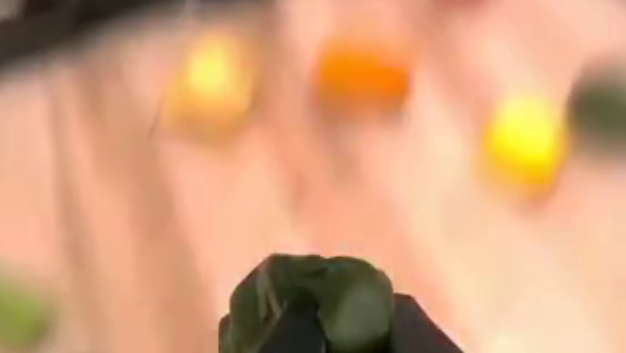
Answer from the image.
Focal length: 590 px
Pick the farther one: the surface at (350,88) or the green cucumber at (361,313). The surface at (350,88) is further away.
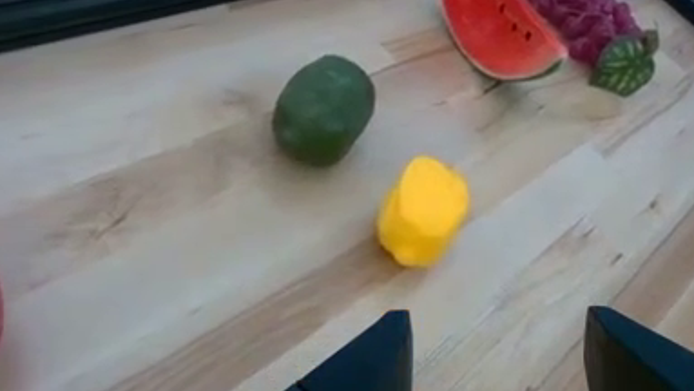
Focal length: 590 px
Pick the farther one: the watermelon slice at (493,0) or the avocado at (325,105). The watermelon slice is further away.
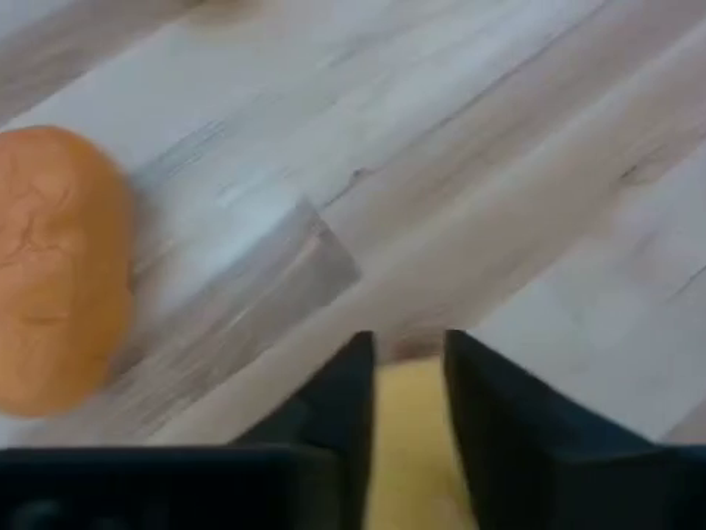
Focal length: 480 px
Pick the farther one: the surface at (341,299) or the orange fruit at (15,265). The surface at (341,299) is further away.
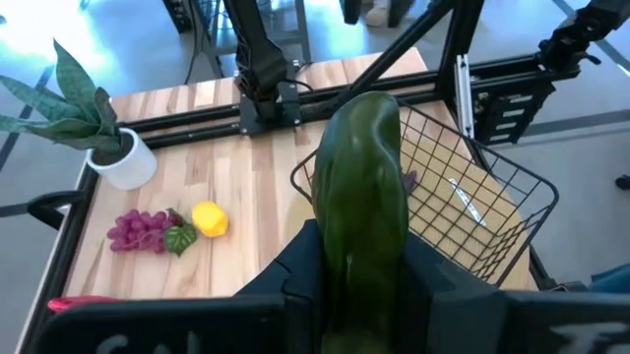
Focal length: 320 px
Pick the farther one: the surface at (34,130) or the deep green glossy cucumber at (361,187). The surface at (34,130) is further away.
